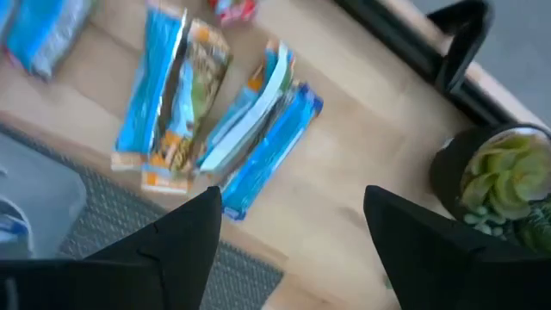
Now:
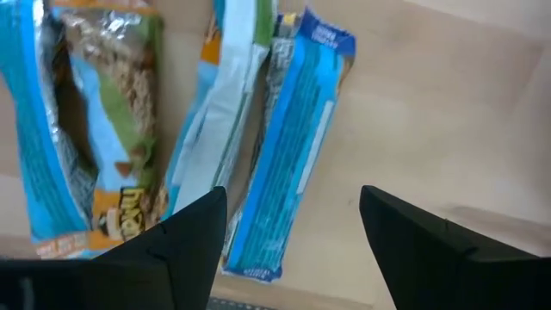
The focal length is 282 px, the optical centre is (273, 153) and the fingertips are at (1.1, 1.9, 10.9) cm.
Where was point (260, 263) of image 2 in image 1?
[236, 206]
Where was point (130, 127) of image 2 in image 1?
[200, 106]
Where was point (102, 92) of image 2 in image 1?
[193, 83]
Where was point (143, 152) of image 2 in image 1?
[200, 122]
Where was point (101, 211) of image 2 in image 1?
[166, 144]
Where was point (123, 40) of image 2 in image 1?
[214, 62]
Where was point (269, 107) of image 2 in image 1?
[272, 120]
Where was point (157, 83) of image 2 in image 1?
[219, 88]
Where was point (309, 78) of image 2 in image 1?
[297, 114]
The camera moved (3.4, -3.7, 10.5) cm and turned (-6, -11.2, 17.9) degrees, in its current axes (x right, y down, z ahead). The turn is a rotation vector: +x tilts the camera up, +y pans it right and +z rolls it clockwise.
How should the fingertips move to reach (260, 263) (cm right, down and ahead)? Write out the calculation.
In image 1: (236, 206)
Lens distortion: small
With the camera's turn undone = (236, 206) rotated by (6, 11.2, -17.9) degrees = (304, 176)
Parallax in y = 176 - 263 = -87 px
Pixels from centre = 176 - 153 = 23 px
Depth = (focal length * move down - pixels from centre * move ahead) / parallax = (282 * (-3.7) - 23 * 10.5) / (-87) = (-1043.4 - 241.5) / (-87) = -1284.9 / (-87) = 14.8 cm
Right of the camera = (x - centre x) * depth / focal length = (260 - 273) * 14.8 / 282 = -0.7 cm
Down from the camera = (y - centre y) * depth / focal length = (263 - 153) * 14.8 / 282 = 5.8 cm
Offset = (right, down, depth) - fingertips = (-0.7, 5.8, 14.8) - (1.1, 1.9, 10.9) = (-1.8, 3.9, 3.9) cm
If I closed now, would that point be between the fingertips? no
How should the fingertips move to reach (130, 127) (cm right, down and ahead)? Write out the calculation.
In image 1: (200, 106)
Lens distortion: small
With the camera's turn undone = (200, 106) rotated by (6, 11.2, -17.9) degrees = (240, 94)
Parallax in x = 240 - 130 = 110 px
Pixels from centre = 240 - 273 = -33 px
Depth = (focal length * move right - pixels from centre * move ahead) / parallax = (282 * 3.4 - (-33) * 10.5) / 110 = (958.8 - (-346.5)) / 110 = 1305.3 / 110 = 11.9 cm
Right of the camera = (x - centre x) * depth / focal length = (130 - 273) * 11.9 / 282 = -6.0 cm
Down from the camera = (y - centre y) * depth / focal length = (127 - 153) * 11.9 / 282 = -1.1 cm
Offset = (right, down, depth) - fingertips = (-6.0, -1.1, 11.9) - (1.1, 1.9, 10.9) = (-7.1, -3.0, 1.0) cm
If I closed now, would that point be between the fingertips? no
